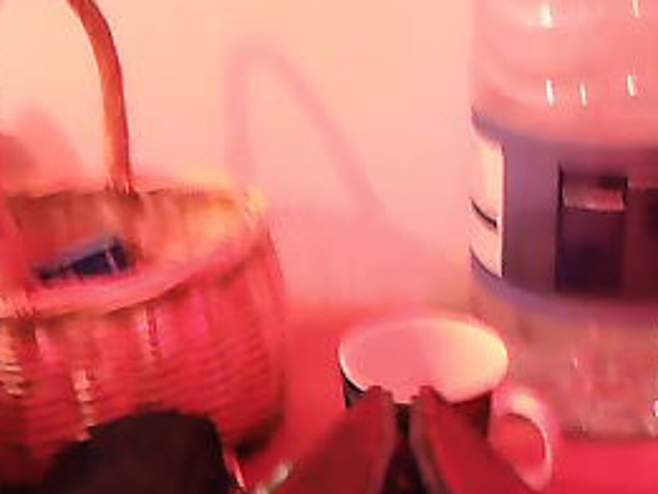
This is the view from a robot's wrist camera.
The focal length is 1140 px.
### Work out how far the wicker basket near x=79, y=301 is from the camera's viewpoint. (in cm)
53.8 centimeters.

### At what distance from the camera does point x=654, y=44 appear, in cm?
53.3 centimeters.

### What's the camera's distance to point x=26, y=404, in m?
0.556 meters.

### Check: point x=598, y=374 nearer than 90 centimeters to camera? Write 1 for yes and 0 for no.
1

